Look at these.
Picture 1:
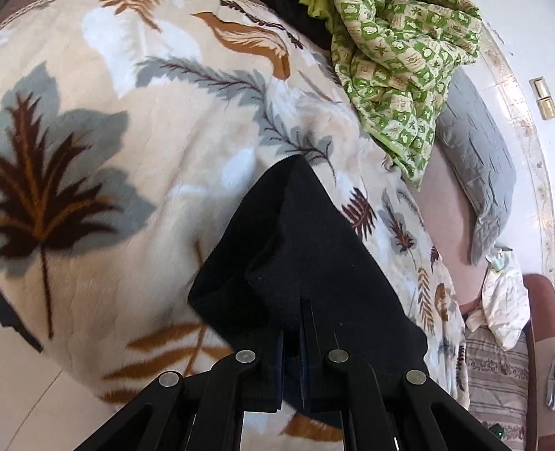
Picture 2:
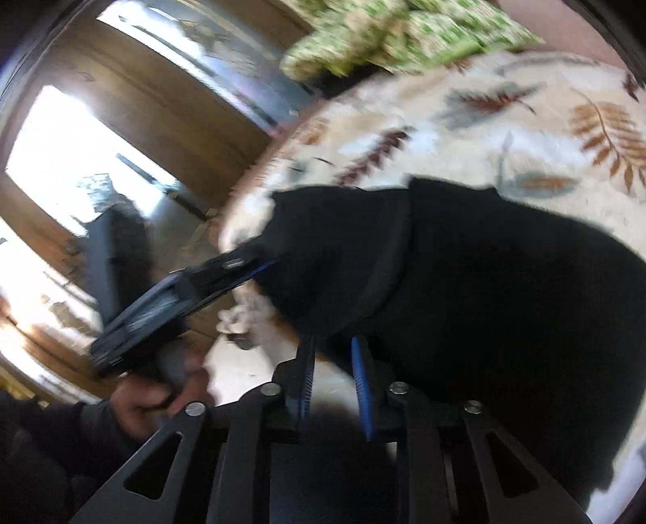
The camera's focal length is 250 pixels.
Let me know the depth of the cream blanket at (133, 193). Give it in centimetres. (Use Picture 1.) approximately 13.3 centimeters
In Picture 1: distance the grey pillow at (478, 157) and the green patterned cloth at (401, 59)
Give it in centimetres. approximately 38.6 centimeters
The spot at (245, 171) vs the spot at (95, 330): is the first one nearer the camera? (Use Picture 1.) nope
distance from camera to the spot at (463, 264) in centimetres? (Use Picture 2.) approximately 12.1 centimeters
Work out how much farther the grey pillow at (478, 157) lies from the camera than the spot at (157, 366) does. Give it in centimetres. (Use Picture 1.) approximately 40.7 centimeters
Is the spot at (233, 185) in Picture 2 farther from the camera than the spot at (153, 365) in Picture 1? yep
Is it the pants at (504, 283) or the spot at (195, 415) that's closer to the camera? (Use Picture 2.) the spot at (195, 415)
